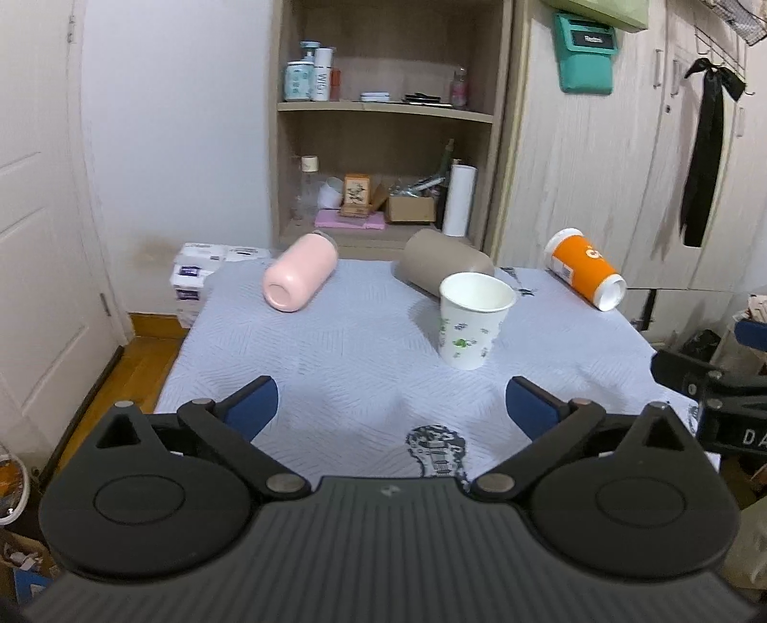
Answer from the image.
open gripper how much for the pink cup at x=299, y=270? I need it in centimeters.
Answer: 6.2 cm
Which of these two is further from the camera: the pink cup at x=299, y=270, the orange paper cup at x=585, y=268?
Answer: the orange paper cup
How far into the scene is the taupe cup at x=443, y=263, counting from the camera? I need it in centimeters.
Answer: 41.7 cm
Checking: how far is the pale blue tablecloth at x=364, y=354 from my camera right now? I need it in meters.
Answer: 0.353 m
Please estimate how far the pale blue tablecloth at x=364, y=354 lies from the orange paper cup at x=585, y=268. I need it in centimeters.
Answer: 35.5 cm
